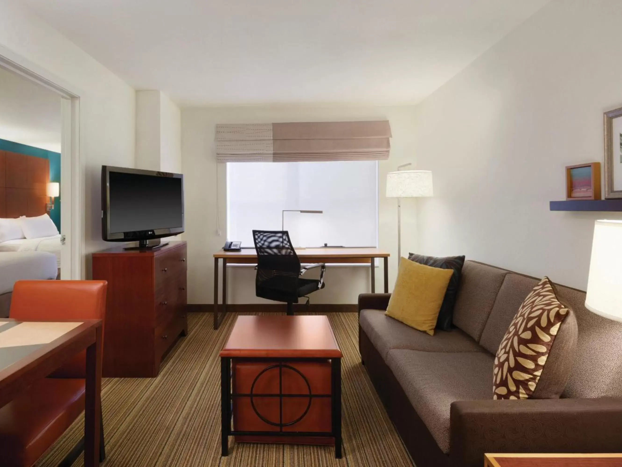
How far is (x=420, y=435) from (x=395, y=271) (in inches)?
115

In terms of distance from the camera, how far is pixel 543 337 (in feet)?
4.37

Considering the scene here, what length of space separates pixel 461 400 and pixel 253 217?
347cm

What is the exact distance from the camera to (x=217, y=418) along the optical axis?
218cm

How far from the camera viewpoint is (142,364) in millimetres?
2688

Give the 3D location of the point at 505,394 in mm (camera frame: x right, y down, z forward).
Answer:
(696, 579, 1368)

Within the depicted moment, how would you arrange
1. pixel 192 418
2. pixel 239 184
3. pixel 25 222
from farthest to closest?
1. pixel 25 222
2. pixel 239 184
3. pixel 192 418

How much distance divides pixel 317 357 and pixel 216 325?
225cm

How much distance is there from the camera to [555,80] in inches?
83.8

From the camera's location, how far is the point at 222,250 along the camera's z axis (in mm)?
4271

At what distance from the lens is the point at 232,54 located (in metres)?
2.84

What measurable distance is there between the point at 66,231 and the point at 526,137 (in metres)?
3.19

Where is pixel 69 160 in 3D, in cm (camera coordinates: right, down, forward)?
(-175, -52, 264)

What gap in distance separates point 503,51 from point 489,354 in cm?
202

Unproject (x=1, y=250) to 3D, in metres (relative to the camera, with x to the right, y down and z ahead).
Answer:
(-4.15, 0.23, 4.86)

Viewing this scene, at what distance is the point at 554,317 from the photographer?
1.34m

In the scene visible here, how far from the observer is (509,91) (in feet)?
8.36

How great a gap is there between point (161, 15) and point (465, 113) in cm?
241

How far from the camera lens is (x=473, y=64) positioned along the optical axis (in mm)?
3056

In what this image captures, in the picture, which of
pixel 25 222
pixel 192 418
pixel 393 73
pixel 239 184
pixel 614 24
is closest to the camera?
pixel 614 24

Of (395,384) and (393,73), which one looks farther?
(393,73)

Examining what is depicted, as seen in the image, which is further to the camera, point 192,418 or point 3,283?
point 3,283

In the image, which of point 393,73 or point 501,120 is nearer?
point 501,120
